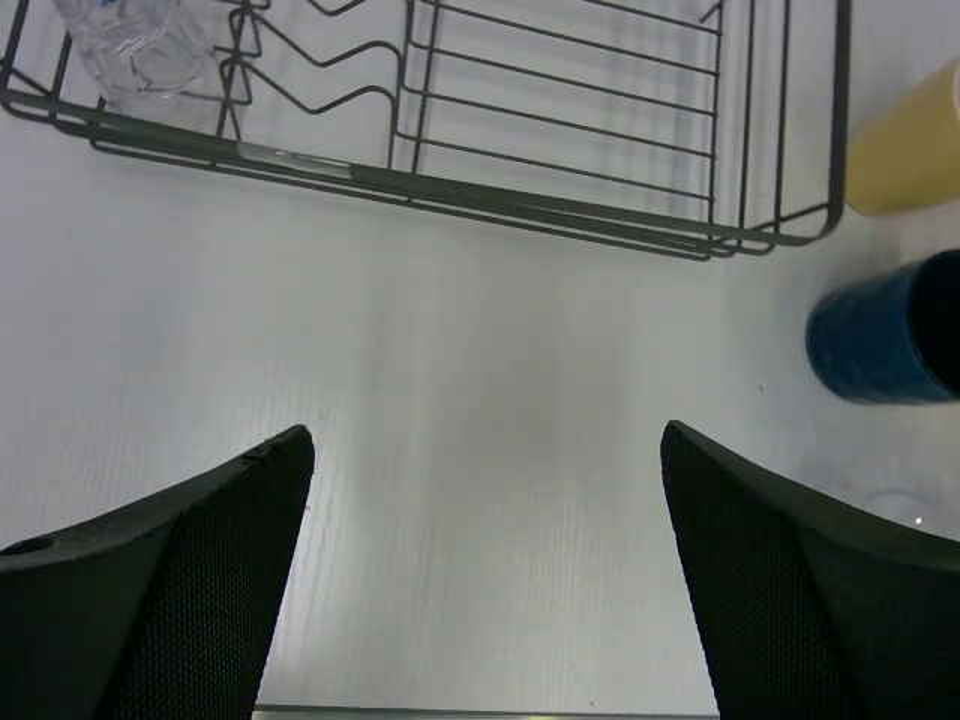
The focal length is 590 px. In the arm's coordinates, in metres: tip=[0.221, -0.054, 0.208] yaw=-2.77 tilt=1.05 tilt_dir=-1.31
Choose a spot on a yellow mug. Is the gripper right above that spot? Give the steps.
Yellow mug: at (905, 156)
Spot straight below the gripper: (420, 446)
Offset right in the image ≈ 0.294 m
Offset up in the image ≈ 0.178 m
Image right, in the arm's axes = (cos(yaw), sin(yaw)) = (cos(-2.77), sin(-2.77)) = (-0.932, -0.363)
Image up, in the arm's axes = (-sin(yaw), cos(yaw)) = (0.363, -0.932)
Move = offset right * image right + offset up * image up = 0.294 * (-0.932, -0.363) + 0.178 * (0.363, -0.932) = (-0.209, -0.273) m
New position = tip + move = (0.221, -0.054) + (-0.209, -0.273) = (0.012, -0.327) m
Length of the move = sqrt((-0.209)^2 + (-0.273)^2) = 0.344 m
Lined up (within 0.02 m)? 0.344 >= 0.02, so no
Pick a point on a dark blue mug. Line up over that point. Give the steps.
Dark blue mug: at (885, 333)
Spot straight below the gripper: (420, 446)
Offset right in the image ≈ 0.261 m
Offset up in the image ≈ 0.064 m
Image right, in the arm's axes = (cos(yaw), sin(yaw)) = (cos(-2.77), sin(-2.77)) = (-0.932, -0.363)
Image up, in the arm's axes = (-sin(yaw), cos(yaw)) = (0.363, -0.932)
Move = offset right * image right + offset up * image up = 0.261 * (-0.932, -0.363) + 0.064 * (0.363, -0.932) = (-0.220, -0.154) m
New position = tip + move = (0.221, -0.054) + (-0.220, -0.154) = (0.001, -0.208) m
Length of the move = sqrt((-0.220)^2 + (-0.154)^2) = 0.269 m
Lined up before the move (within 0.02 m)? 0.269 >= 0.02, so no
